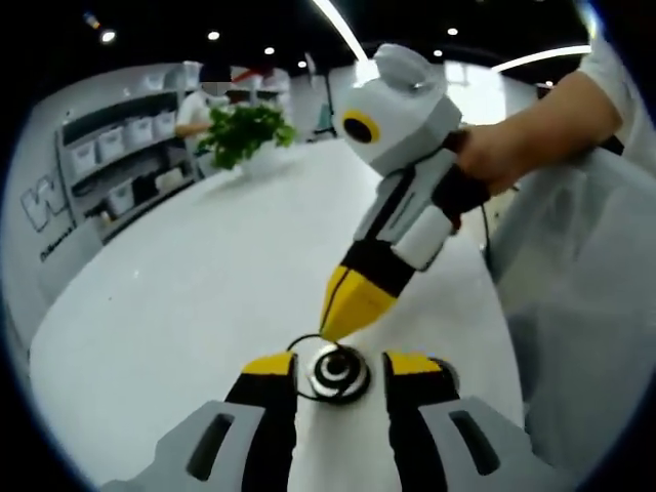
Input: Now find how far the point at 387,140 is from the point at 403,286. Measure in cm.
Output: Roughly 9.2 centimetres
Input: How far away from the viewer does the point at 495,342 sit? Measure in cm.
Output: Roughly 13.7 centimetres
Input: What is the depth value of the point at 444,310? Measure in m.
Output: Roughly 0.179 metres
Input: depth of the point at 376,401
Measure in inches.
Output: Roughly 4.9 inches
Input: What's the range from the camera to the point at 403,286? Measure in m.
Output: Roughly 0.116 metres
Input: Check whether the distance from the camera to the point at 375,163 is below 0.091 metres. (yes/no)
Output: No
